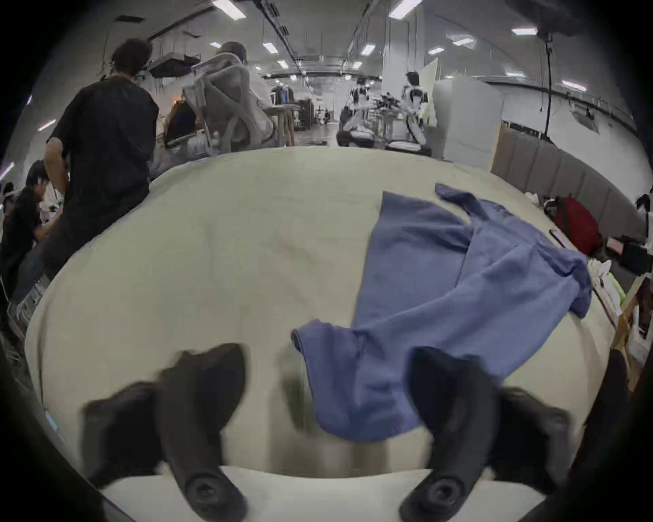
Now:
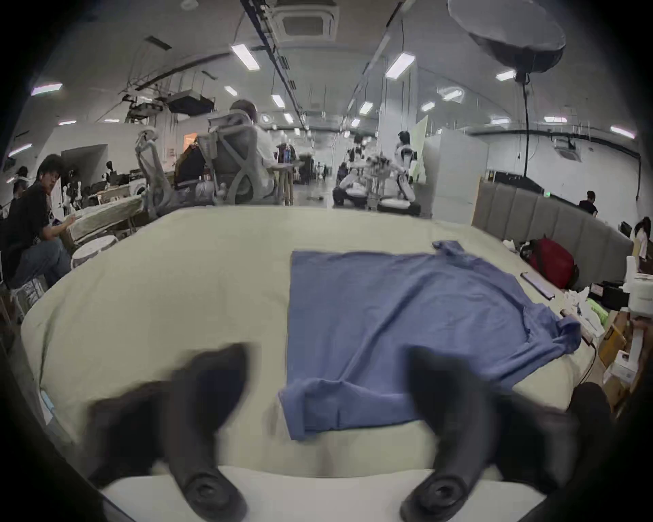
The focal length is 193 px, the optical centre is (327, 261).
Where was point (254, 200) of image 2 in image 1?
[252, 145]
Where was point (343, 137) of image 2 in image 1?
[344, 80]
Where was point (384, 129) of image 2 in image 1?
[388, 71]
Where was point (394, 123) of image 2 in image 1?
[399, 66]
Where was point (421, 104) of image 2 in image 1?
[429, 48]
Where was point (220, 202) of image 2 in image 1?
[215, 153]
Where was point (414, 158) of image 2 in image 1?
[424, 100]
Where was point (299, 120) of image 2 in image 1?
[294, 65]
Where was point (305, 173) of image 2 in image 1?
[305, 119]
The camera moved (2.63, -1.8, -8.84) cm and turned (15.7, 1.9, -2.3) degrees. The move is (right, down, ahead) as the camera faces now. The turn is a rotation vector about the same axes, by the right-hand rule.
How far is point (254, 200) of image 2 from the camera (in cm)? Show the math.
Match in image 1: (252, 145)
Lens distortion: too large to triangulate
Depth by eye ≈ 122.2 cm
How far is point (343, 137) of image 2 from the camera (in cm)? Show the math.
Match in image 1: (344, 80)
Lens distortion: too large to triangulate
Depth by eye ≈ 649.4 cm
